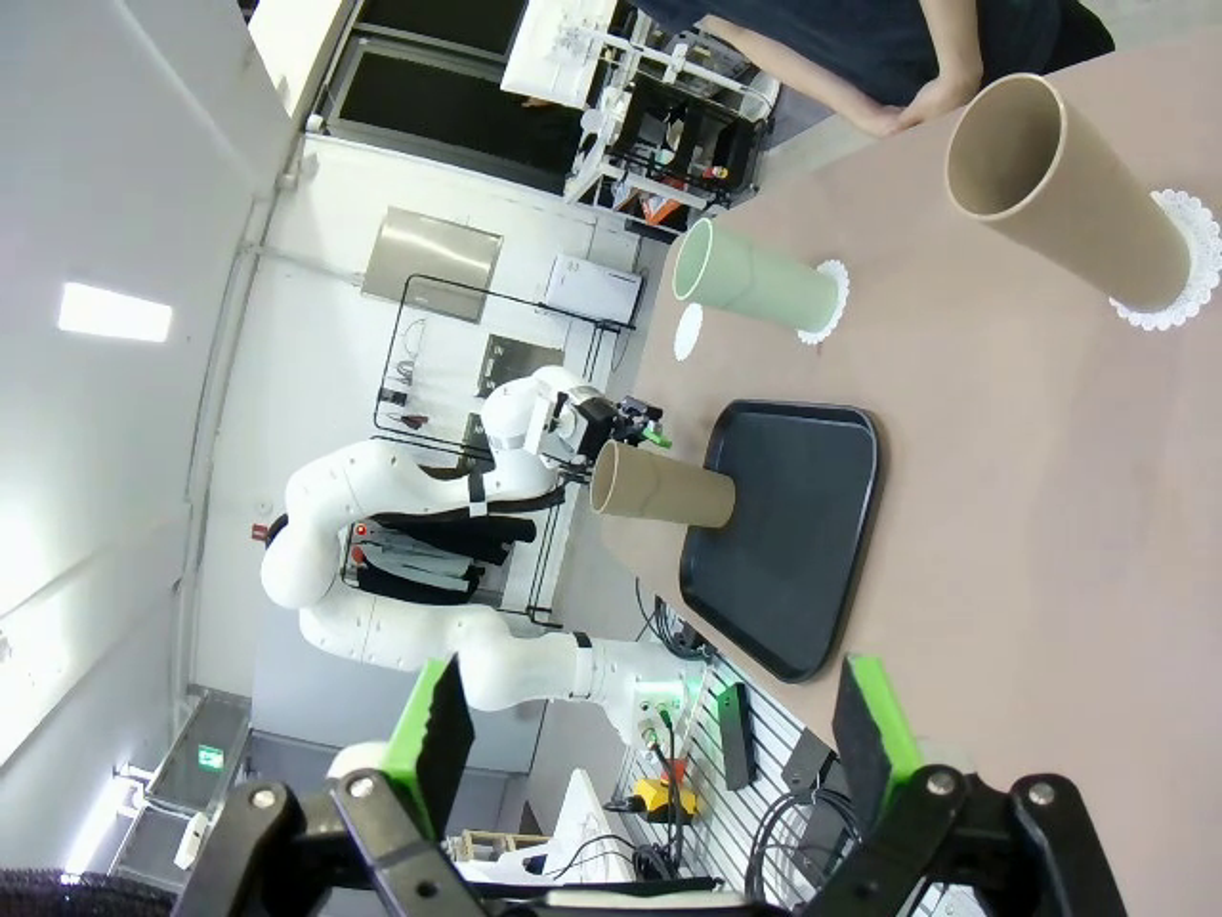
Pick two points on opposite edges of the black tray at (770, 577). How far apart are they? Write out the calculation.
Real size ≈ 26.5 cm
Edge pixels: (748, 652), (809, 405)
Apparent size = √((809 − 748)² + (652 − 405)²) = 254 px
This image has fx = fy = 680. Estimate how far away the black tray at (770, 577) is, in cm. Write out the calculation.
Distance from the camera = focal length × real size ÷ apparent size = 680 × 26.5 ÷ 254 = 70.9 cm
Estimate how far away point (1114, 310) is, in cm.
35.2
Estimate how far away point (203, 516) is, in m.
4.189
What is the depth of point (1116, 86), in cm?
34.2
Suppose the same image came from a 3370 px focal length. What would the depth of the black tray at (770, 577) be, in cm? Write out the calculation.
Distance from the camera = focal length × real size ÷ apparent size = 3370 × 26.5 ÷ 254 = 351.6 cm
